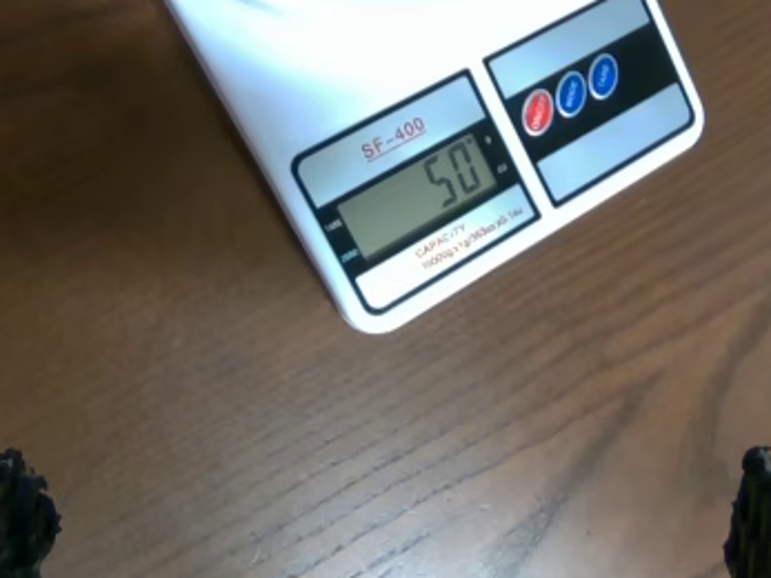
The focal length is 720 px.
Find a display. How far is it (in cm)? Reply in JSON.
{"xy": [443, 183], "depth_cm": 23.1}
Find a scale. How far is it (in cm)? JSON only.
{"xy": [452, 114], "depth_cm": 23.2}
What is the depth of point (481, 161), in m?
0.235
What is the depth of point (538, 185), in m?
0.241
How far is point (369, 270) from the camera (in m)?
0.223
